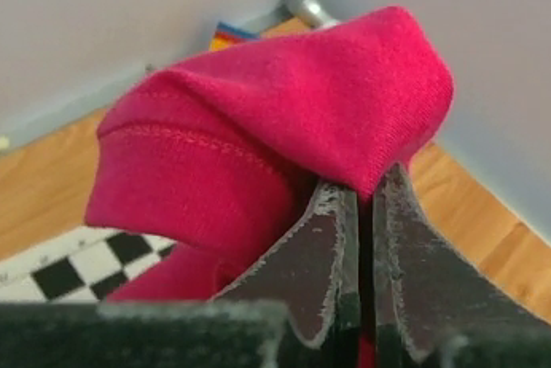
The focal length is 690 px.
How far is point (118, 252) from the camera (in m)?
0.68
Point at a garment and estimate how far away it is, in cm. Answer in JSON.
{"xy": [274, 113], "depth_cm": 13.2}
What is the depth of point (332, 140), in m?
0.13
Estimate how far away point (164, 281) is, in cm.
14.1
